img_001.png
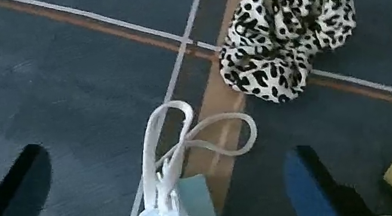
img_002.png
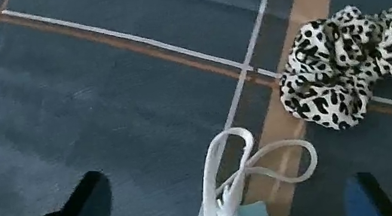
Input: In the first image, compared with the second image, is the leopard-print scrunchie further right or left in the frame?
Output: left
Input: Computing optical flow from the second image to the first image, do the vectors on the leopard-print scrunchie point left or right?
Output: left
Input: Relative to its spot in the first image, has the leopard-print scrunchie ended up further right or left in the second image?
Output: right
